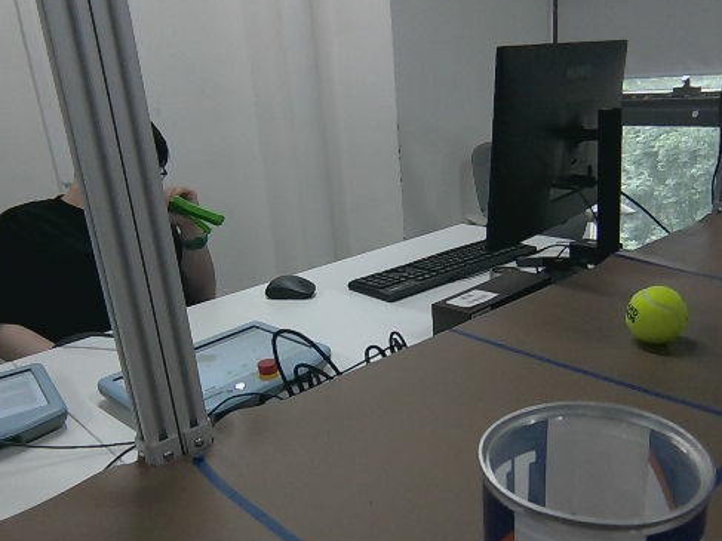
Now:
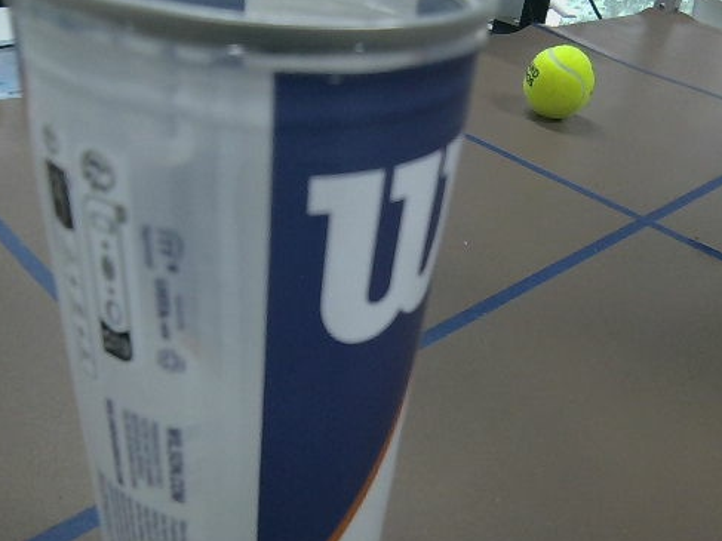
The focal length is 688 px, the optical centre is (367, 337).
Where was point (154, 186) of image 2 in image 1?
out of view
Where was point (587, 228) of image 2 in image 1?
[720, 445]
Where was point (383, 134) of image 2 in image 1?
out of view
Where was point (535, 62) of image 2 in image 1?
[633, 304]
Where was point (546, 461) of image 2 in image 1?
out of view
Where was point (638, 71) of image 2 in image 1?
[717, 281]
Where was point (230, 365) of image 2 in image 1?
out of view
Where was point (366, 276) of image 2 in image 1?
out of view
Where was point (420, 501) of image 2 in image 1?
out of view
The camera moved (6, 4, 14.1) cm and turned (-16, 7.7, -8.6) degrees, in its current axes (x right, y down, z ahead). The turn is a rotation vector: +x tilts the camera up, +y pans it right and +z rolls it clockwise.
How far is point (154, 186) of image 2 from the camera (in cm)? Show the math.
Same point in image 1: out of view, so can't triangulate
Estimated depth ≈ 9.1 cm
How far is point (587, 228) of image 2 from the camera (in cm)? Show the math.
Same point in image 1: (720, 445)
Lens distortion: small
With the camera's turn undone = (720, 445) rotated by (16, -7.7, 8.6) degrees = (602, 293)
Shift in y = 293 - 228 = 65 px
Pixels from centre = 293 - 337 = -44 px
Depth = (focal length * move down - pixels from centre * move ahead) / shift = (688 * 4 - (-44) * 14.1) / 65 = (2752 - (-620.4)) / 65 = 3372.4 / 65 = 51.9 cm
